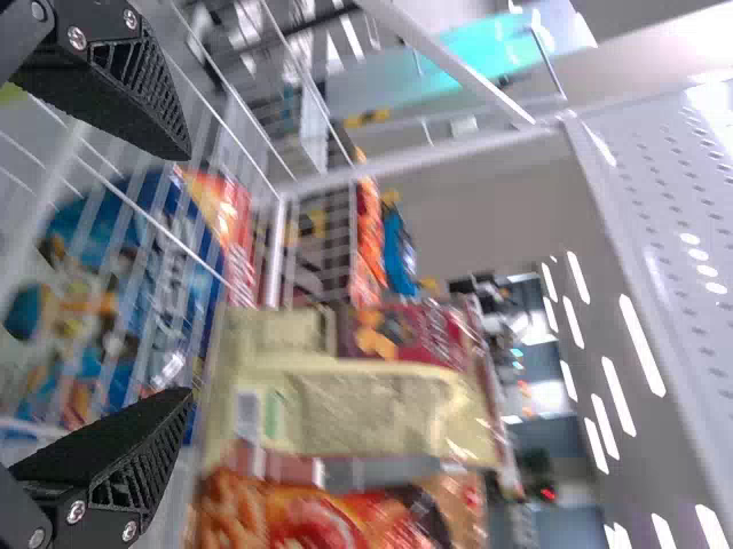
The depth of the cream bag seen at (356,402) is 338 millimeters.
In camera coordinates, the spot at (372,288) has a depth of 1419 millimeters.
The distance between the camera and the spot at (315,438) comes out to 330 millimeters.
